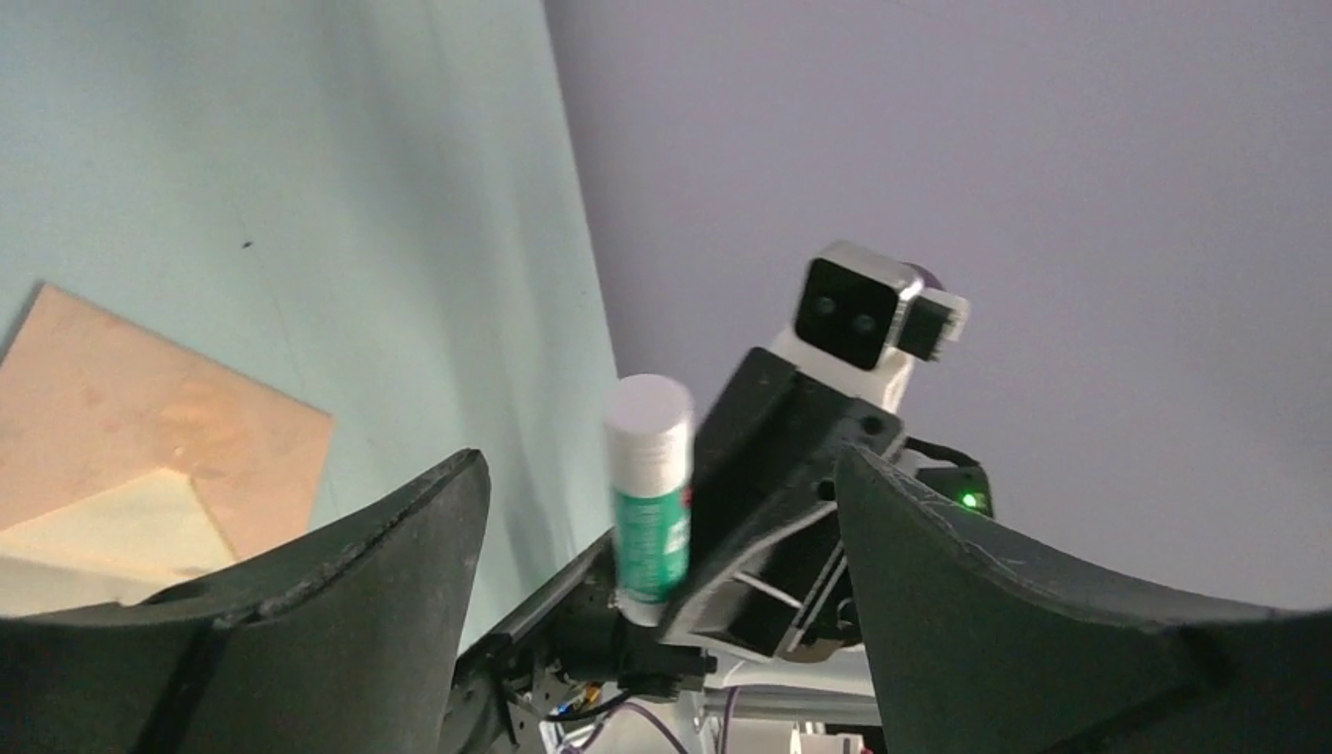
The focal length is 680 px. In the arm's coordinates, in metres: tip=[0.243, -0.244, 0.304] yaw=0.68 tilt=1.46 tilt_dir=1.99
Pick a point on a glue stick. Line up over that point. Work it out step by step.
Glue stick: at (649, 407)
Where the gripper would land: (663, 464)
Gap right in the image ≈ -0.006 m
Gap up in the image ≈ 0.011 m
Image right, in the arm's axes = (cos(yaw), sin(yaw)) = (cos(0.68), sin(0.68)) = (0.778, 0.629)
Image up, in the arm's axes = (-sin(yaw), cos(yaw)) = (-0.629, 0.778)
Move = gap right · image right + gap up · image up = -0.006 · (0.778, 0.629) + 0.011 · (-0.629, 0.778) = (-0.012, 0.005) m
Target = tip + move = (0.243, -0.244) + (-0.012, 0.005) = (0.231, -0.239) m
Length of the move = √((-0.012)² + 0.005²) = 0.013 m
Lined up before the move (within 0.02 m)? 0.013 < 0.02, so yes
